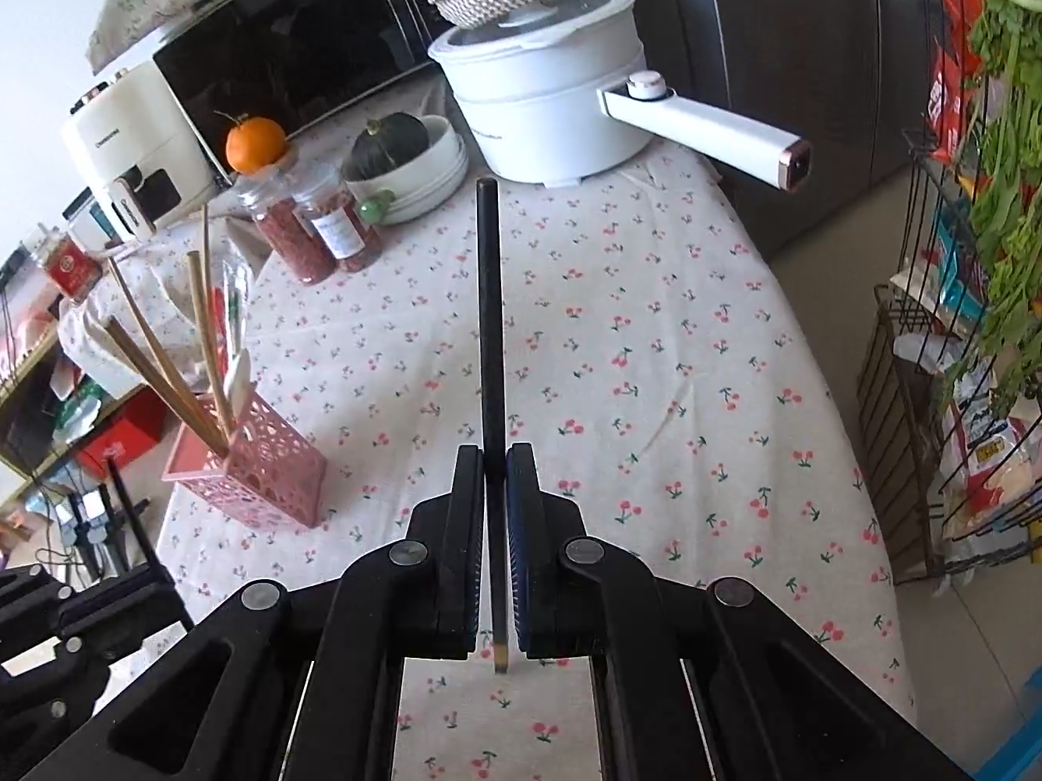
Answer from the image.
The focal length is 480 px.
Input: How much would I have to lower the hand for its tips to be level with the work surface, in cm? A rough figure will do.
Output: 16 cm
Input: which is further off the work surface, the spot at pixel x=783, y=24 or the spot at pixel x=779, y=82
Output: The spot at pixel x=783, y=24
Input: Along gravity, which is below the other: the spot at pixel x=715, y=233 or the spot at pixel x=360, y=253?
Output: The spot at pixel x=715, y=233
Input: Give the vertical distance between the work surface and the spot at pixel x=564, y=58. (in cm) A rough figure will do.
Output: 15 cm
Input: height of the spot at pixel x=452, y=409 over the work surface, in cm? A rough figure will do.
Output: 0 cm
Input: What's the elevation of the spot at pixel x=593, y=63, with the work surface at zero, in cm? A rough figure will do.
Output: 14 cm
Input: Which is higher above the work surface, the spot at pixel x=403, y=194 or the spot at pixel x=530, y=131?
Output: The spot at pixel x=530, y=131
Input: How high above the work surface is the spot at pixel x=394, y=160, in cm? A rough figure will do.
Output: 8 cm
